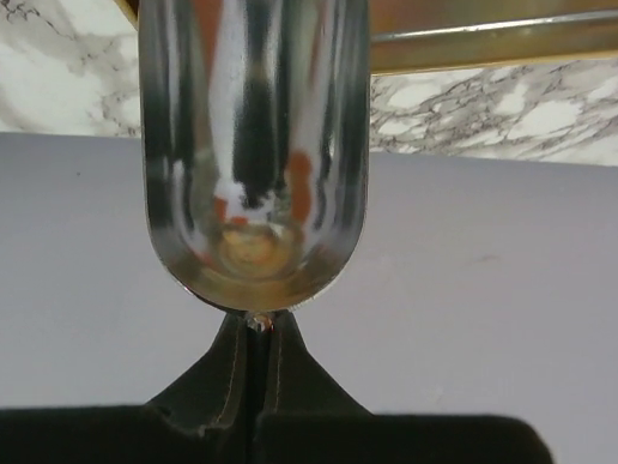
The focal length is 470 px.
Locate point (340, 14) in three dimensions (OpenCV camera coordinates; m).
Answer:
(0.007, -0.046, 0.101)

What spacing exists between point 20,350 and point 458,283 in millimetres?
367

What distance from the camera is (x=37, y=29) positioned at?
8.16 inches

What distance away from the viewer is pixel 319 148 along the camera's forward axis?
110 mm

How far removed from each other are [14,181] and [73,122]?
0.339 feet

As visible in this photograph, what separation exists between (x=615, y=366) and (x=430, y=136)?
0.984 feet

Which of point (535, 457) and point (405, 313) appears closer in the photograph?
point (535, 457)

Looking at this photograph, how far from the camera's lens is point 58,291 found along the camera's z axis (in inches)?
13.97

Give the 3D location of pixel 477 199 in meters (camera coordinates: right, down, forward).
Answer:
(0.156, -0.030, 0.446)

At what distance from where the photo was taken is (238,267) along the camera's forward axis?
11.3 cm

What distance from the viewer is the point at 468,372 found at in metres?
0.416

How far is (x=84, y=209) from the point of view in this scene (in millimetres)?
367

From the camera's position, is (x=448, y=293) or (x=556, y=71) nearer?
(x=556, y=71)

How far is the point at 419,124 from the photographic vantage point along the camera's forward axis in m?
0.321

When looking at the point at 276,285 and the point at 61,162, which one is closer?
the point at 276,285

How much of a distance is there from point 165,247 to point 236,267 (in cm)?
1.8

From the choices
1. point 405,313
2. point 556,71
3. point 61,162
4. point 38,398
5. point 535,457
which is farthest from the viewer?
point 405,313

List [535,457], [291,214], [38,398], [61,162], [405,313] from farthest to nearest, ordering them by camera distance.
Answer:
[405,313]
[61,162]
[38,398]
[291,214]
[535,457]

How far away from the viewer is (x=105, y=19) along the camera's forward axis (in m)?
0.203

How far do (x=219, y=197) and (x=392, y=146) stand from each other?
27.0 centimetres

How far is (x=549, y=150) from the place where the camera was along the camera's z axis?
0.376m

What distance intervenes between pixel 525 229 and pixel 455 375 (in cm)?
15.4

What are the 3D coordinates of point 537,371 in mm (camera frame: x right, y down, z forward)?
(208, 127, 430)
